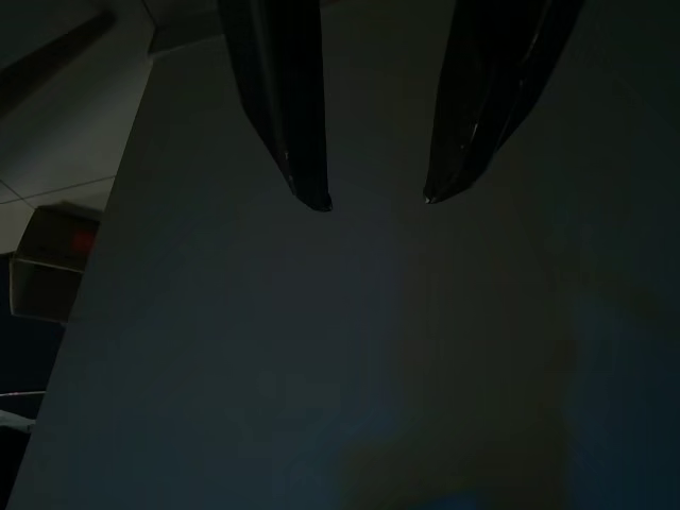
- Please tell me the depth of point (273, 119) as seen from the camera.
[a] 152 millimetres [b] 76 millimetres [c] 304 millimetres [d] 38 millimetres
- b
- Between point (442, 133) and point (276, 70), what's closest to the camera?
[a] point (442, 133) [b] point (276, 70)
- b
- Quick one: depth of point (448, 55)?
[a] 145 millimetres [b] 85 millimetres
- b
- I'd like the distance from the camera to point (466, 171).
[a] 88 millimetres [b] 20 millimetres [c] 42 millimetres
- a
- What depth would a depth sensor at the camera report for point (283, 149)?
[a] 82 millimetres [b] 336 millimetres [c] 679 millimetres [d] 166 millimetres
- a
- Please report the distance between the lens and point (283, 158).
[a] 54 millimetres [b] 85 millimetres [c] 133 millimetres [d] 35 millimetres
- b
